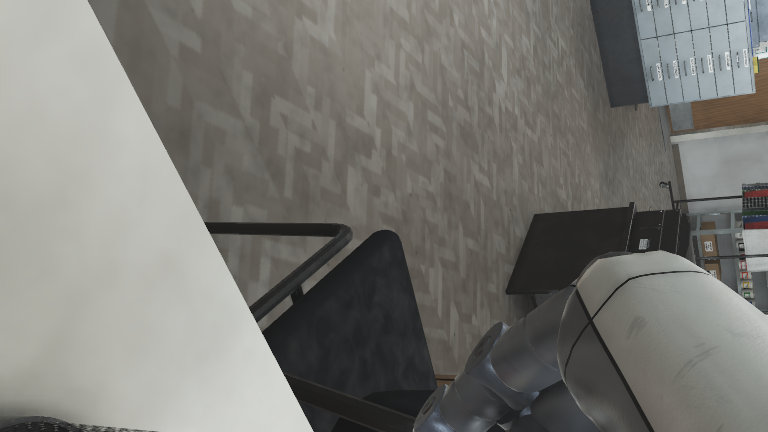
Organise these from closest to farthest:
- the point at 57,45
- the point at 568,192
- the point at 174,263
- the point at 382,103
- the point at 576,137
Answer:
1. the point at 57,45
2. the point at 174,263
3. the point at 382,103
4. the point at 568,192
5. the point at 576,137

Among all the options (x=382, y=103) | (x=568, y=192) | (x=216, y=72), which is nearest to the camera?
(x=216, y=72)

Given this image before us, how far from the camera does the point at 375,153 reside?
205.8cm

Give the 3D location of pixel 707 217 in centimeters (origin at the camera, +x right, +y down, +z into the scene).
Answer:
(375.4, 1.7, 838.9)

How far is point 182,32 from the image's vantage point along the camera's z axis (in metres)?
1.41

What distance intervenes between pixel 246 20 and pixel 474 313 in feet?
4.72

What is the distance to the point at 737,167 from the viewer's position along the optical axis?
792.6cm

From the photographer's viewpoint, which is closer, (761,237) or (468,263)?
(468,263)

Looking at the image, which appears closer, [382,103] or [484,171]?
[382,103]

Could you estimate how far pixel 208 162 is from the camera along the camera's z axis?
1.45 meters

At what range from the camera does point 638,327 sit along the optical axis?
112mm

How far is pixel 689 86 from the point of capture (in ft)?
15.71

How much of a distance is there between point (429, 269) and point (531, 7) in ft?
5.98

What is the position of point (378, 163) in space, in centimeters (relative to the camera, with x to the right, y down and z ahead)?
(-1.6, -15.0, 206.9)

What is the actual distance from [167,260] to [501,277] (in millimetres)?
2643

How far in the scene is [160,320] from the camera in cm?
32.0

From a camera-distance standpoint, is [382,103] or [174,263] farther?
[382,103]

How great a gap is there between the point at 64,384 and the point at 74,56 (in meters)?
0.13

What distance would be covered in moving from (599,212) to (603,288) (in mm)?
3185

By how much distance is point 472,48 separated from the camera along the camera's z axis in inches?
110.28

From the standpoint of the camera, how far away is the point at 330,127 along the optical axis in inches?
73.15

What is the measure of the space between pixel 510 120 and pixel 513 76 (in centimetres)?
22.5

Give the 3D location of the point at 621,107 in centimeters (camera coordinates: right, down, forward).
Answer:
(181.0, -82.7, 551.1)
